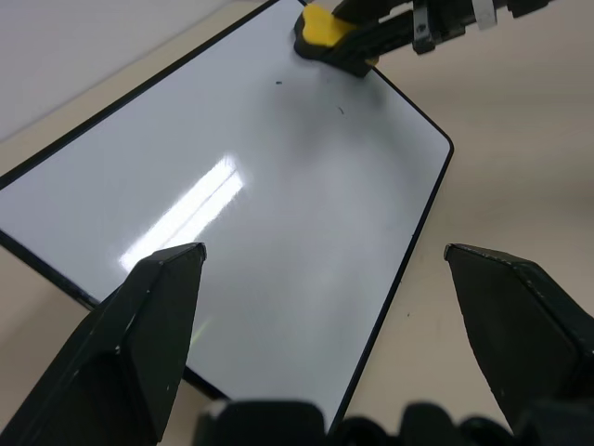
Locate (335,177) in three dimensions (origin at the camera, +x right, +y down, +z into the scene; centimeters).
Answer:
(2.5, -3.1, 24.1)

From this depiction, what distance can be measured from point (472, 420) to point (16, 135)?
0.305 meters

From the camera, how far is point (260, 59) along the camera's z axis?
9.43 inches

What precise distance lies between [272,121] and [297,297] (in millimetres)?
110

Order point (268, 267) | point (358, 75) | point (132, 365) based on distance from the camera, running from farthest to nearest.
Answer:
1. point (358, 75)
2. point (268, 267)
3. point (132, 365)

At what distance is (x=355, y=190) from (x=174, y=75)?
131 mm

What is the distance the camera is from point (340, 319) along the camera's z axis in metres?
0.211

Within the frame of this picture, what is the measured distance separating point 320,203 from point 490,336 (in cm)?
15.6

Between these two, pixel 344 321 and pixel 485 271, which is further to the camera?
pixel 344 321

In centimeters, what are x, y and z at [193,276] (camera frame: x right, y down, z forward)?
(-2.7, 1.3, 9.5)

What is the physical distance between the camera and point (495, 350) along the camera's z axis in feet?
0.259

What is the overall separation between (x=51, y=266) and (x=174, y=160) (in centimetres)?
7.5

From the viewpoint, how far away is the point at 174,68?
207mm

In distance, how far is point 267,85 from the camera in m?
0.236

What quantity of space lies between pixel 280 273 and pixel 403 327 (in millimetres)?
77

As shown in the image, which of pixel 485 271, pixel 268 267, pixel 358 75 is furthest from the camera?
pixel 358 75

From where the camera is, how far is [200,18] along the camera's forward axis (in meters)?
0.341

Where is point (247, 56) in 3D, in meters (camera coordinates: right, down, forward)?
(-0.032, -0.109, 0.235)

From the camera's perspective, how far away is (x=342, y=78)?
10.71 inches

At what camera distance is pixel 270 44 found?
249 millimetres

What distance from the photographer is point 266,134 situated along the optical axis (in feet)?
0.734

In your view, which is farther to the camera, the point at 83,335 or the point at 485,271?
the point at 485,271

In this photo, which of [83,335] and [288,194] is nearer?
[83,335]
